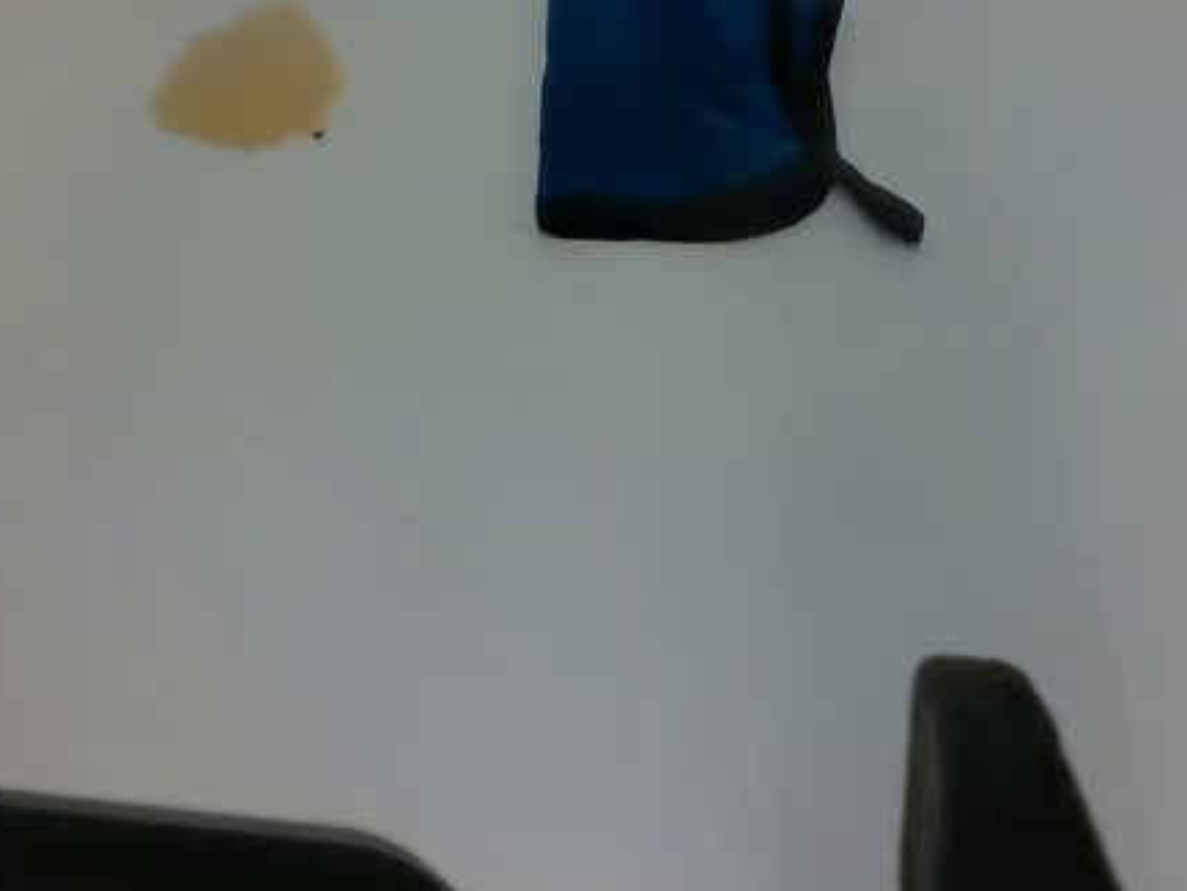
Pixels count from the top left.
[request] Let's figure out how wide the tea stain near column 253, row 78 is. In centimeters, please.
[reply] About 7 centimeters.
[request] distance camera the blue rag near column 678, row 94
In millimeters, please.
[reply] About 590 millimeters.
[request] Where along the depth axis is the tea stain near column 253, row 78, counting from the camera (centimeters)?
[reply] The depth is 61 centimeters.
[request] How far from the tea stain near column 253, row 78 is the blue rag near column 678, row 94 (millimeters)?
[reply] Around 157 millimeters, point to point.
